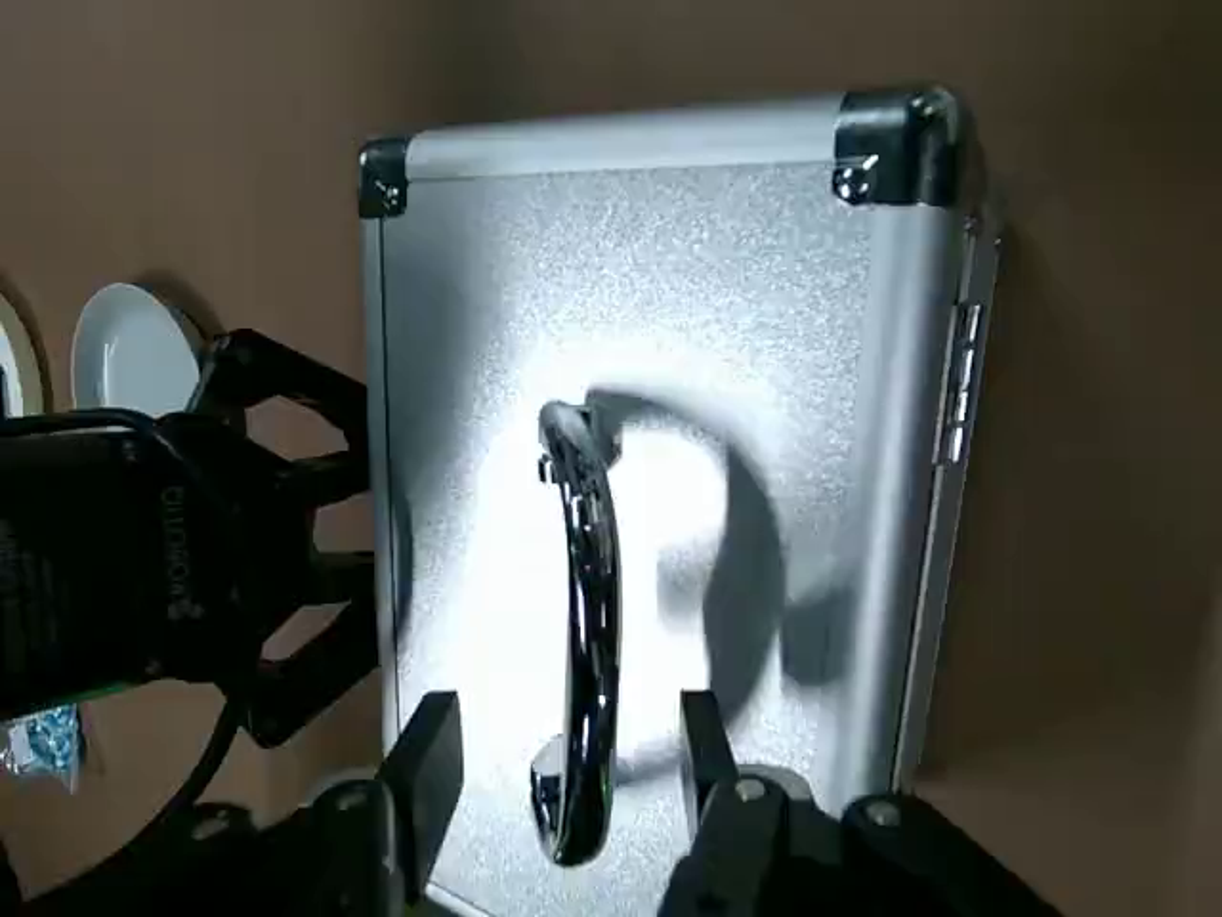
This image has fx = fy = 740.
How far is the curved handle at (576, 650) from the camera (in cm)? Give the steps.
Real size ≈ 10.6 cm
Opposite edges: (572, 866), (582, 406)
Size in pixels = sqrt((582 - 572)^2 + (866 - 406)^2) = 460 px
Distance = focal length * real size / size in pixels = 740 * 10.6 / 460 = 17.1 cm
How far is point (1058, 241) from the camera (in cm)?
25.6
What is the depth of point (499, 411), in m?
0.193
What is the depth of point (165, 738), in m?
0.641
